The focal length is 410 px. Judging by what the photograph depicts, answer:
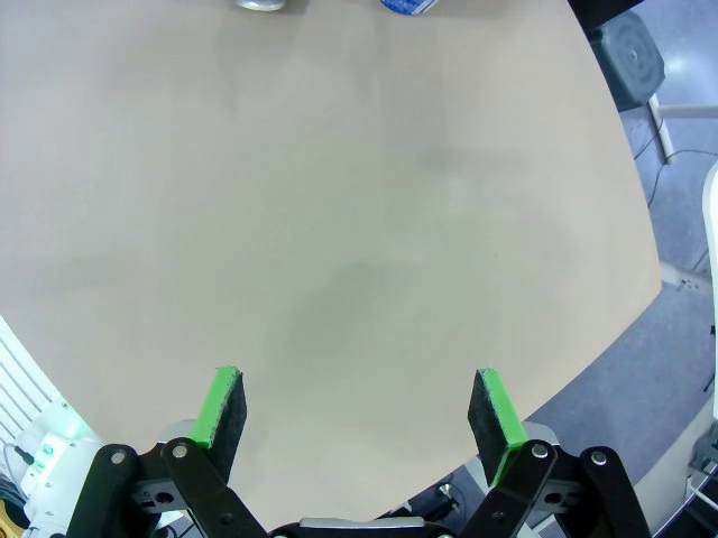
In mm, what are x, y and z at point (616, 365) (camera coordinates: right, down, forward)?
(1210, 419, 1623)

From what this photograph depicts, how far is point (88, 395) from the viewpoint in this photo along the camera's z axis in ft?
0.92

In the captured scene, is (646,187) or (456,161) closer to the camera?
(456,161)

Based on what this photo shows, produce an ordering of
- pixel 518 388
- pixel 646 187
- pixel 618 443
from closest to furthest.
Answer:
pixel 518 388
pixel 646 187
pixel 618 443

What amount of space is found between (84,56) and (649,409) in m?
2.61

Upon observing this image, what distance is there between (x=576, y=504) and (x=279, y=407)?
278mm

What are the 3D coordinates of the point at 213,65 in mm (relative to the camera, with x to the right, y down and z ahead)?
(-106, -152, 250)

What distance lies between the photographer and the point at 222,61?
0.822 ft

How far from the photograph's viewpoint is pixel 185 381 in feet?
0.99

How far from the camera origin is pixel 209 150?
0.870 ft

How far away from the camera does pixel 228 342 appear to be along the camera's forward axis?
0.30 metres

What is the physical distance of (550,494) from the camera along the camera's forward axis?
8.6cm

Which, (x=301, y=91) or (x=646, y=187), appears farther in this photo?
(x=646, y=187)

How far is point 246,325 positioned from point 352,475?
0.19 meters

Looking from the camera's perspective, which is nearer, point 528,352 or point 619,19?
point 528,352

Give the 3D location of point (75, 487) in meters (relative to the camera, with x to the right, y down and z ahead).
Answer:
(-0.331, 0.243, 0.339)

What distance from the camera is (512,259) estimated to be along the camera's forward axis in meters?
0.34

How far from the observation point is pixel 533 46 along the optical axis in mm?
301

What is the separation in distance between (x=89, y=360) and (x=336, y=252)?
8.83 inches

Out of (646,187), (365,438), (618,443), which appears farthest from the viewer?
(618,443)

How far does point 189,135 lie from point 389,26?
6.80 inches

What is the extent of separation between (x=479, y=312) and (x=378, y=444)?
0.15 metres

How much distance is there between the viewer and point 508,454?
0.09 m
